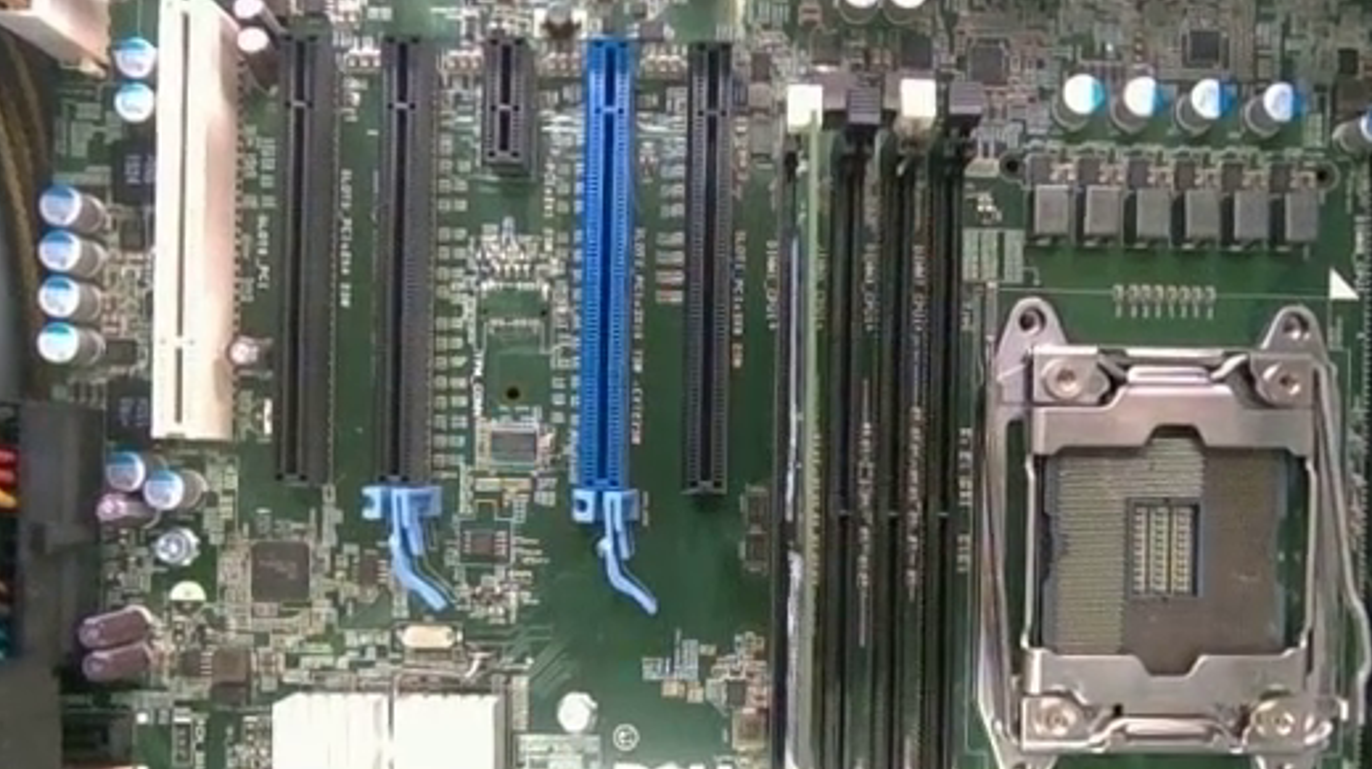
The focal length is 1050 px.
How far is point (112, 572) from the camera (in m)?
0.21
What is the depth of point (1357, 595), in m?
0.22
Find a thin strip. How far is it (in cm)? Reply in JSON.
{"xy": [791, 445], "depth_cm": 21.4}
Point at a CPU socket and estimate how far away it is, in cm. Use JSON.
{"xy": [1169, 535], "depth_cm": 21.5}
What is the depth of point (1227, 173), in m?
0.22
